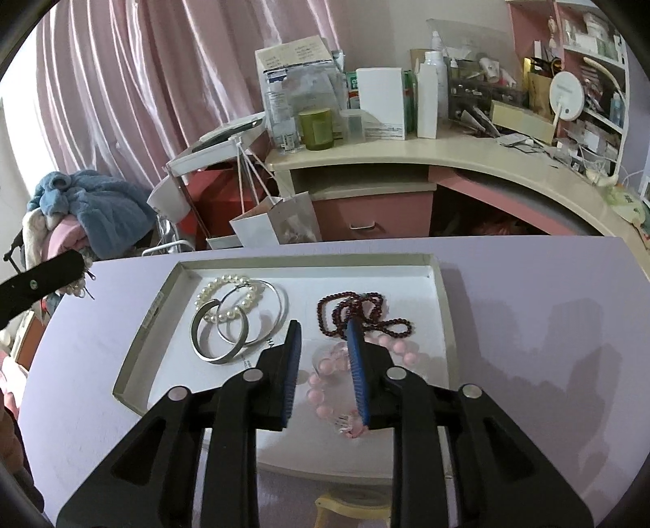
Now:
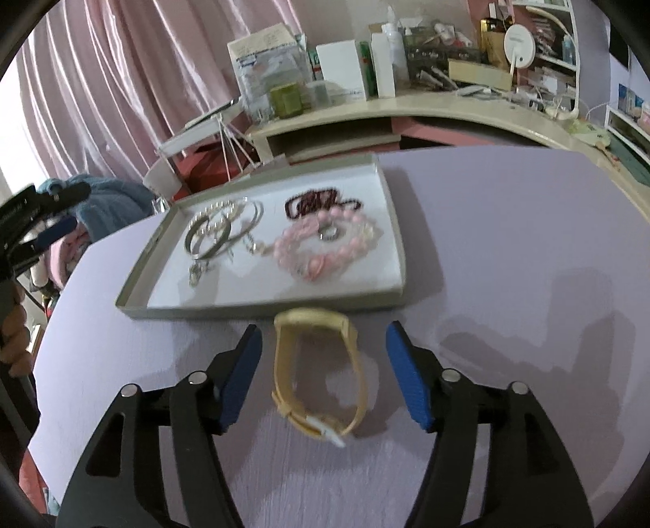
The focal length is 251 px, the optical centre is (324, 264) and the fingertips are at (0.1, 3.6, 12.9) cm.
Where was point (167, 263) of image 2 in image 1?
[169, 346]
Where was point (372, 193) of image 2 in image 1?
[426, 306]
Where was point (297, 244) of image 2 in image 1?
[336, 382]
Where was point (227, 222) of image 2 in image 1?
[243, 315]
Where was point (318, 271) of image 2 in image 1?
[362, 430]
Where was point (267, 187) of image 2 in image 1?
[294, 270]
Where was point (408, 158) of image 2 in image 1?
[460, 247]
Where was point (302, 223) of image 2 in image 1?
[343, 352]
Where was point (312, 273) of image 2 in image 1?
[355, 432]
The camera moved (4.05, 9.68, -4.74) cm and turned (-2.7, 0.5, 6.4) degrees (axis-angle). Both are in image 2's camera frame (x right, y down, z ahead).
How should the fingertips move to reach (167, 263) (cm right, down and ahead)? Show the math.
In image 1: (169, 346)
Lens distortion: too large to triangulate
Estimated depth ~ 27.6 cm
Right of the camera ~ -20.1 cm
Down from the camera ~ -0.1 cm
Offset = (right, down, depth) - fingertips = (-20.1, -0.1, 27.6) - (0.1, 3.6, 12.9) = (-20.2, -3.7, 14.7) cm
Would closing now pinch that exact spot? no
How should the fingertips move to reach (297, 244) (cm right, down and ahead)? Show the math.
In image 1: (336, 382)
Lens distortion: small
Corrected for the turn = (336, 382) rotated by (2.7, -0.5, -6.4) degrees = (346, 366)
Parallax in y = 366 - 244 = 122 px
Pixels from centre = 366 - 264 = 102 px
Depth = (focal length * move down - pixels from centre * move ahead) / parallax = (251 * 9.68 - 102 * (-4.74)) / 122 = (2429.68 - (-483.48)) / 122 = 2913.16 / 122 = 23.9 cm
Right of the camera = (x - centre x) * depth / focal length = (297 - 324) * 23.9 / 251 = -2.6 cm
Down from the camera = (y - centre y) * depth / focal length = (244 - 264) * 23.9 / 251 = -1.9 cm
Offset = (right, down, depth) - fingertips = (-2.6, -1.9, 23.9) - (0.1, 3.6, 12.9) = (-2.7, -5.5, 11.0) cm
Would closing now pinch that exact spot? no
